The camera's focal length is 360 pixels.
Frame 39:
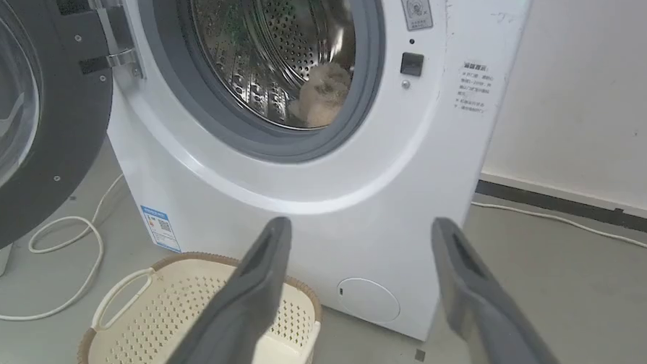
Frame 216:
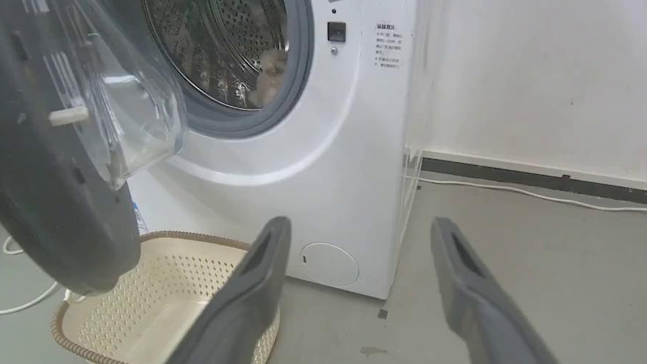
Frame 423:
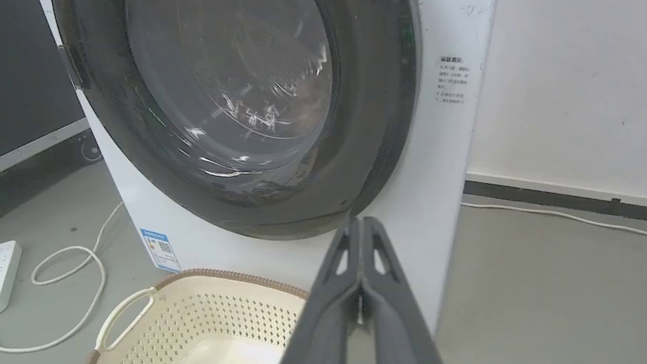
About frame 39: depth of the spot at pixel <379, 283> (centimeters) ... 55.5
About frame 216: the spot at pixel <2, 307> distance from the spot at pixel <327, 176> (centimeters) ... 73.0
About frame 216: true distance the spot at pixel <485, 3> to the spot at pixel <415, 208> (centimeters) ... 51.8
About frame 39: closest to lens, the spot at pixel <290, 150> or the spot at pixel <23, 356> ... spot at pixel <290, 150>
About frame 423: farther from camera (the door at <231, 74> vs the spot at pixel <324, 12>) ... door at <231, 74>
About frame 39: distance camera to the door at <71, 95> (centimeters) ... 49.6
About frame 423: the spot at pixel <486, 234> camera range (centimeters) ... 86.2
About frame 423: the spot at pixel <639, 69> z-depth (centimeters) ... 70.9
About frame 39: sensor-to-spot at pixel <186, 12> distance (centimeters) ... 54.7
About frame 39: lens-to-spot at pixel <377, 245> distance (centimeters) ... 51.2
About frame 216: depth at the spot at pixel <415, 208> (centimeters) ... 93.2
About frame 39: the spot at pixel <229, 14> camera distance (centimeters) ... 78.1
